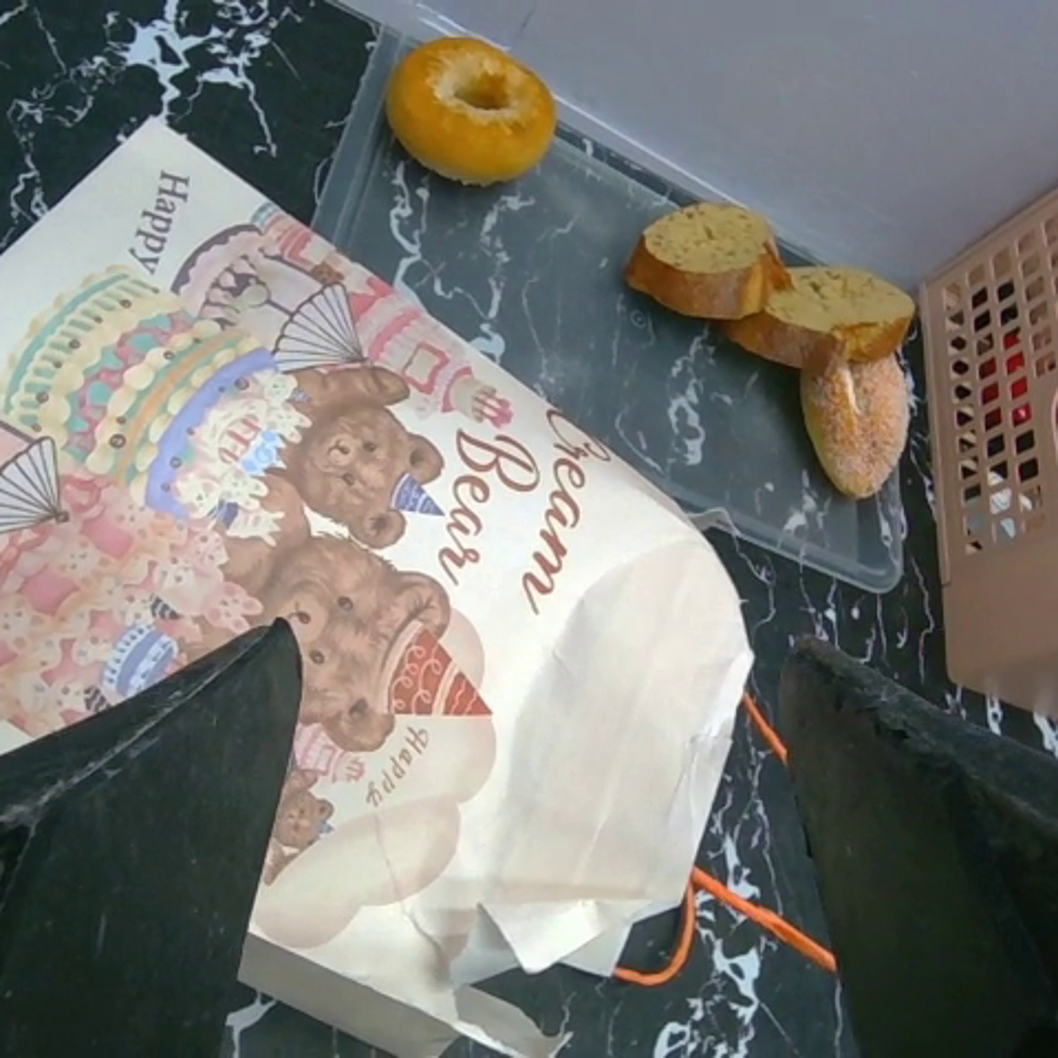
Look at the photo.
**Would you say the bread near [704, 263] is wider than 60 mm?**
Yes.

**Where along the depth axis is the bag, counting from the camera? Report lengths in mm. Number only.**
270

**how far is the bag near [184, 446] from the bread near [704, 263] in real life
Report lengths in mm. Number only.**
352

